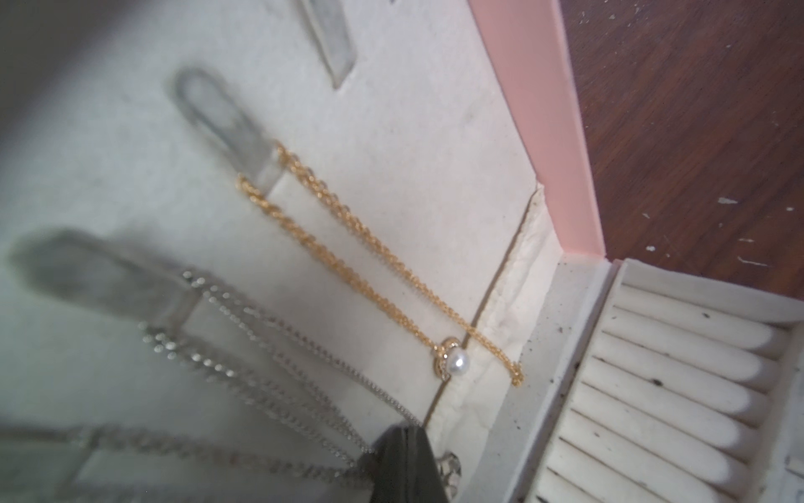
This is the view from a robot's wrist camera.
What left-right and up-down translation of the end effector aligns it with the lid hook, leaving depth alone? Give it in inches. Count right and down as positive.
(-1.3, -3.4)
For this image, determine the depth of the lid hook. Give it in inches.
2.1
